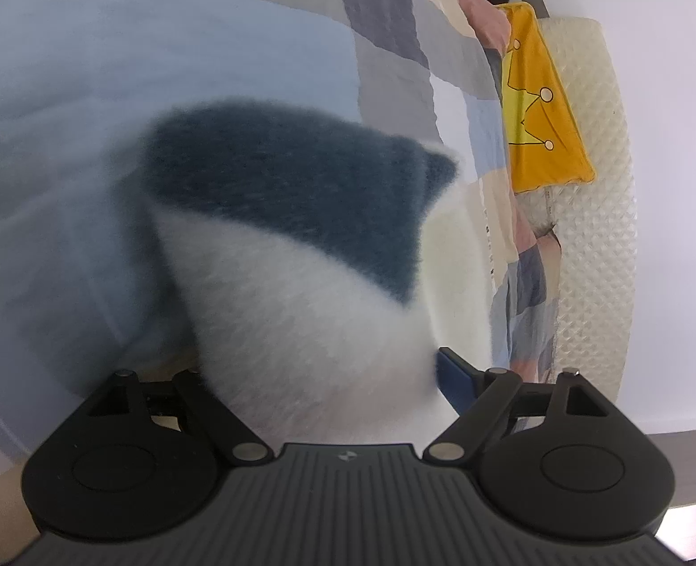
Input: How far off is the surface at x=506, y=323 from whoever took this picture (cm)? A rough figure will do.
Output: 81 centimetres
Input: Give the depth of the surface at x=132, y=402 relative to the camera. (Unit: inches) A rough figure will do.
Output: 3 inches
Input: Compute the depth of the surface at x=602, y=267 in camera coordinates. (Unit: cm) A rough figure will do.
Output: 99 centimetres
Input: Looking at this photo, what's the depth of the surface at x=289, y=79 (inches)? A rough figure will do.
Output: 7 inches
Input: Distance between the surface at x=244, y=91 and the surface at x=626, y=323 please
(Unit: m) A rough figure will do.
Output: 1.47 metres
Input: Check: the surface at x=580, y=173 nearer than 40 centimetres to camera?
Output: No
